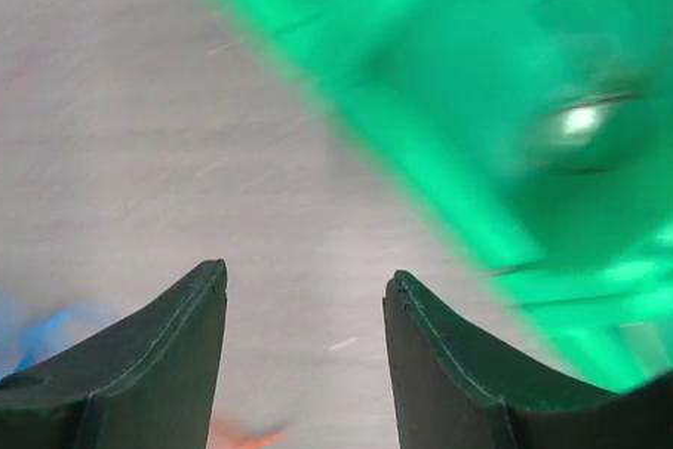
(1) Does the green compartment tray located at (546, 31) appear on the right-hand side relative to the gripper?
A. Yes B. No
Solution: A
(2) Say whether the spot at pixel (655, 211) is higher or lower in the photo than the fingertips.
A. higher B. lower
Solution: A
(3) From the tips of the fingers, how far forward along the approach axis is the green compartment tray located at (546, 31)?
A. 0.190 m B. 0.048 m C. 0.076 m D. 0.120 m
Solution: D
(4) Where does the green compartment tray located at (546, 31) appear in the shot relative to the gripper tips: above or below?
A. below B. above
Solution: B
